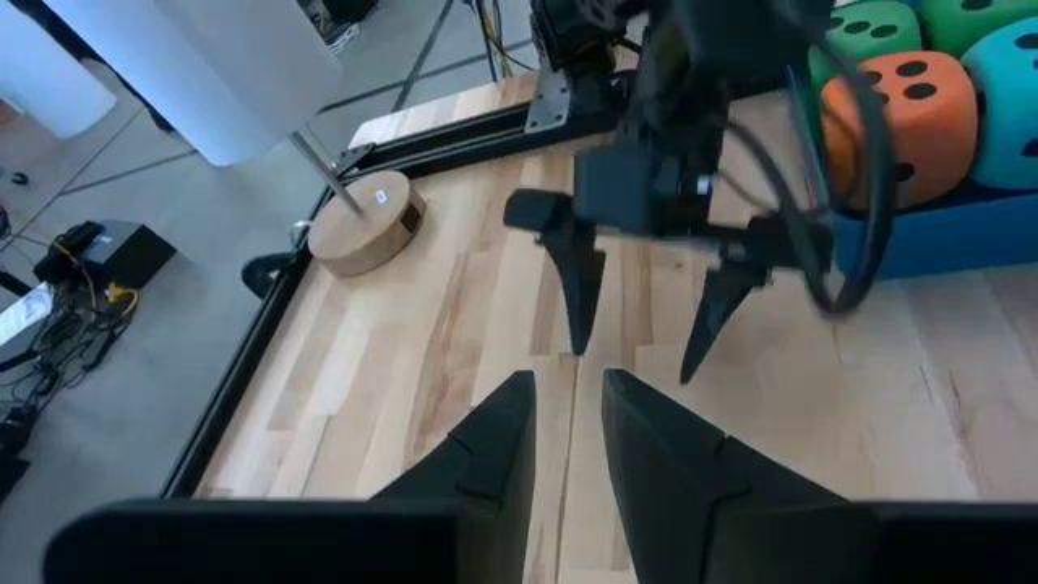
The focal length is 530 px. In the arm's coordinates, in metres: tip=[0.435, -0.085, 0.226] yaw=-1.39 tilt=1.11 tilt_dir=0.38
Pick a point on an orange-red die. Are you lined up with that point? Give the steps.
Orange-red die: at (920, 80)
Spot straight below the gripper: below the picture
Offset right in the picture ≈ 0.205 m
Offset up in the picture ≈ 0.272 m
Picture right, in the arm's axes = (cos(yaw), sin(yaw)) = (cos(-1.39), sin(-1.39)) = (0.180, -0.984)
Picture up, in the arm's axes = (-sin(yaw), cos(yaw)) = (0.984, 0.180)
Move = offset right × picture right + offset up × picture up = 0.205 × (0.180, -0.984) + 0.272 × (0.984, 0.180) = (0.305, -0.153) m
New position = tip + move = (0.435, -0.085) + (0.305, -0.153) = (0.740, -0.238) m
Distance to move = √(0.305² + (-0.153)²) = 0.341 m
Lined up (within 0.02 m)? 0.341 ≥ 0.02, so no
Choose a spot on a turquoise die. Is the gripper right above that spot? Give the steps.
Turquoise die: at (999, 62)
Spot straight below the gripper: below the picture
Offset right in the picture ≈ 0.243 m
Offset up in the picture ≈ 0.264 m
Picture right, in the arm's axes = (cos(yaw), sin(yaw)) = (cos(-1.39), sin(-1.39)) = (0.180, -0.984)
Picture up, in the arm's axes = (-sin(yaw), cos(yaw)) = (0.984, 0.180)
Move = offset right × picture right + offset up × picture up = 0.243 × (0.180, -0.984) + 0.264 × (0.984, 0.180) = (0.304, -0.192) m
New position = tip + move = (0.435, -0.085) + (0.304, -0.192) = (0.739, -0.277) m
Distance to move = √(0.304² + (-0.192)²) = 0.360 m
Lined up (within 0.02 m)? 0.360 ≥ 0.02, so no
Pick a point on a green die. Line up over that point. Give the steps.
Green die: at (873, 26)
Spot straight below the gripper: below the picture
Offset right in the picture ≈ 0.210 m
Offset up in the picture ≈ 0.352 m
Picture right, in the arm's axes = (cos(yaw), sin(yaw)) = (cos(-1.39), sin(-1.39)) = (0.180, -0.984)
Picture up, in the arm's axes = (-sin(yaw), cos(yaw)) = (0.984, 0.180)
Move = offset right × picture right + offset up × picture up = 0.210 × (0.180, -0.984) + 0.352 × (0.984, 0.180) = (0.384, -0.143) m
New position = tip + move = (0.435, -0.085) + (0.384, -0.143) = (0.819, -0.228) m
Distance to move = √(0.384² + (-0.143)²) = 0.410 m
Already lined up (within 0.02 m)? 0.410 ≥ 0.02, so no
